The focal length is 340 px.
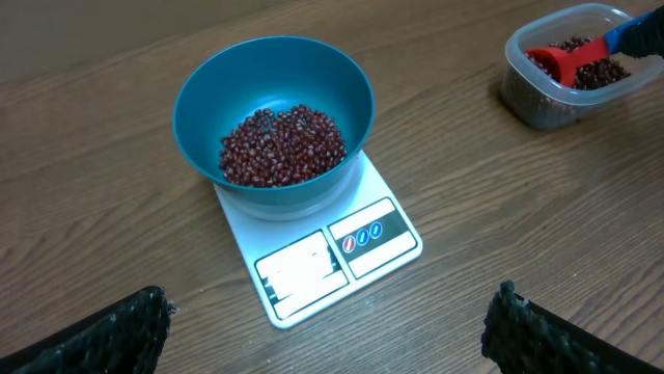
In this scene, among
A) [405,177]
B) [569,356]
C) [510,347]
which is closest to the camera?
[569,356]

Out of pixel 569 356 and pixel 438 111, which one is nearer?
pixel 569 356

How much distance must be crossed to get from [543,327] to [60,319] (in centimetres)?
37.5

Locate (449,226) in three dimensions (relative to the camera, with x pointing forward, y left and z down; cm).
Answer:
(33.6, -11.6, 3.9)

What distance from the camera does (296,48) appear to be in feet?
1.06

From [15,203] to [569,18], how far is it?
0.65 meters

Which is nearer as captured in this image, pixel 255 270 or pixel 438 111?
pixel 255 270

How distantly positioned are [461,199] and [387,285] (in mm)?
121

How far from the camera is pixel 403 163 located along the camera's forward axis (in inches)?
14.72

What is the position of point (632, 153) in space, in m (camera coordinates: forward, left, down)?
(0.377, -0.338, -0.039)

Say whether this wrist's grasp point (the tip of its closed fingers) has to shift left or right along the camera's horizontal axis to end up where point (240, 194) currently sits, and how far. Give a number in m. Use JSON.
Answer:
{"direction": "left", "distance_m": 0.073}

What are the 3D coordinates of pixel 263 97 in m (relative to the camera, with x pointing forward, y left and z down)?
(0.354, 0.074, -0.095)

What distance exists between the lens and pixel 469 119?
15.90 inches

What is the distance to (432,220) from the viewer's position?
0.34 m

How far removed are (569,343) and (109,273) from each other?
0.36m

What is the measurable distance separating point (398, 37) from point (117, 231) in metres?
0.43

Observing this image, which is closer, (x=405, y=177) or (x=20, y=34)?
(x=405, y=177)

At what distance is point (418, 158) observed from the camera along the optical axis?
1.237 ft

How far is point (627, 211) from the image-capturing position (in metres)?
0.34

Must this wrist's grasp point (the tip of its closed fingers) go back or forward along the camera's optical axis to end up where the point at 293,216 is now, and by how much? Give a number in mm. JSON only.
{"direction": "forward", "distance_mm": 212}

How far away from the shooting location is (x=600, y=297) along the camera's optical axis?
301 mm

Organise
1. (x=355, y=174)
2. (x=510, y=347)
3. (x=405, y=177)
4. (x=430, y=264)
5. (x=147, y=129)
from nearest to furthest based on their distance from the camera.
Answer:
(x=510, y=347) < (x=430, y=264) < (x=355, y=174) < (x=405, y=177) < (x=147, y=129)

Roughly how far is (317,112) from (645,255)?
34.8 centimetres

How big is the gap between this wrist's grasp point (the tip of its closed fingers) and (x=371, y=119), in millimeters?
197

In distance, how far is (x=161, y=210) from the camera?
34.9cm

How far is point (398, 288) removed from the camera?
1.007 feet

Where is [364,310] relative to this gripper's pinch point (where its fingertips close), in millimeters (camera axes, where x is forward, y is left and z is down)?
(203, -29, 74)
